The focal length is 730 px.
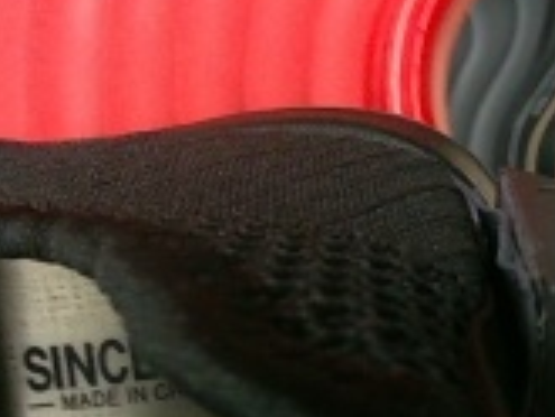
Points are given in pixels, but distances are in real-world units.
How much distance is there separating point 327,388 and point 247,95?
0.152m

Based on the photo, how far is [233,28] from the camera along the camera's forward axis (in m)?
0.211

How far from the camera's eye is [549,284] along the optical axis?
0.263ft

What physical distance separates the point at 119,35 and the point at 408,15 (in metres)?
0.079

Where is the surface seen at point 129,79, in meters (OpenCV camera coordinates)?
(-0.039, -0.035, 0.212)

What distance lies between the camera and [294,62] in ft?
0.691

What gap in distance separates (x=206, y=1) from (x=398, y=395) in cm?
16.2

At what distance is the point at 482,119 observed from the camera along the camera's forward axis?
1.304ft

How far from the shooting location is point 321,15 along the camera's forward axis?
21.0 cm

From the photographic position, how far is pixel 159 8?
0.210 meters

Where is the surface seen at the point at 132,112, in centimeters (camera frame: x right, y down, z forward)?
(-3.9, -2.6, 21.4)

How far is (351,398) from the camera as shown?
6.9cm

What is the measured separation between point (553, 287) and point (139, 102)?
15.5cm

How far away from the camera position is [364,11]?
210 mm

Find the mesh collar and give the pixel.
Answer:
(260, 230)
